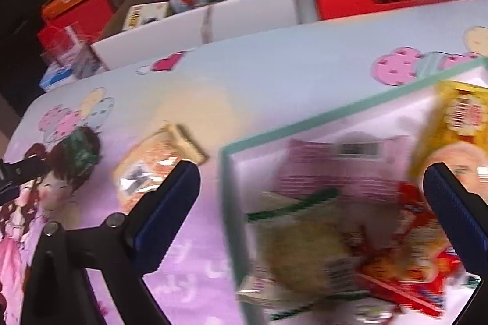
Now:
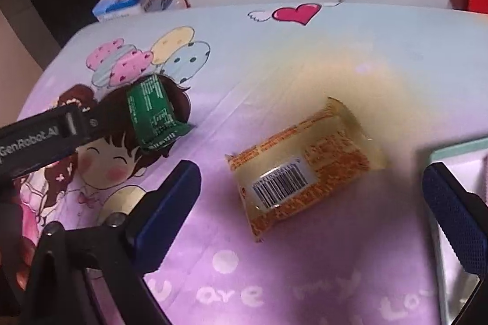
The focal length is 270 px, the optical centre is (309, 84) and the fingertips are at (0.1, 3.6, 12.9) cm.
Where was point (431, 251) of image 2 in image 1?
[229, 225]
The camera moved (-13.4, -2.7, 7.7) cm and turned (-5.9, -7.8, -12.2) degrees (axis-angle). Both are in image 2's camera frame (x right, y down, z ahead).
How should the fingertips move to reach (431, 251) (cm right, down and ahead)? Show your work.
Same point in image 1: (229, 225)
Lens distortion: too large to triangulate
Estimated depth ~ 14.3 cm
Right of the camera ~ 8.2 cm
Down from the camera ~ 11.3 cm
Offset = (right, down, depth) - fingertips = (8.2, 11.3, 14.3) - (0.1, 3.6, 12.9) = (8.1, 7.7, 1.4) cm
Would closing now pinch that exact spot? no
